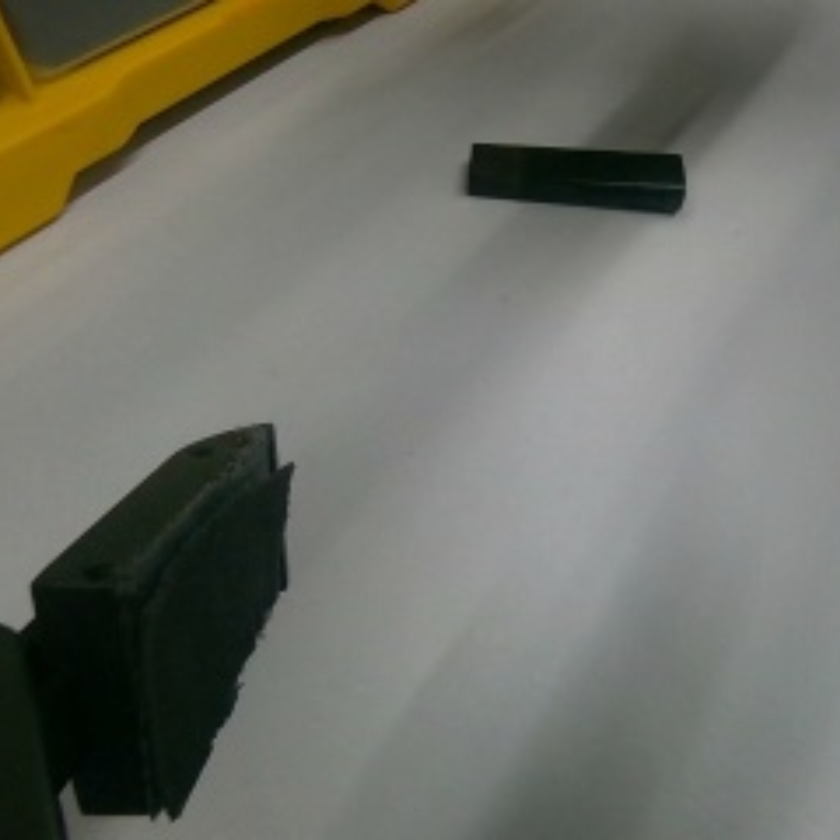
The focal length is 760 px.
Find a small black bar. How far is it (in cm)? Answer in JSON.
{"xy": [523, 173], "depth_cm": 21.3}
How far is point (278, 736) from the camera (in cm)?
13.2
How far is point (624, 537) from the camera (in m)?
0.160
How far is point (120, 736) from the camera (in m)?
0.067
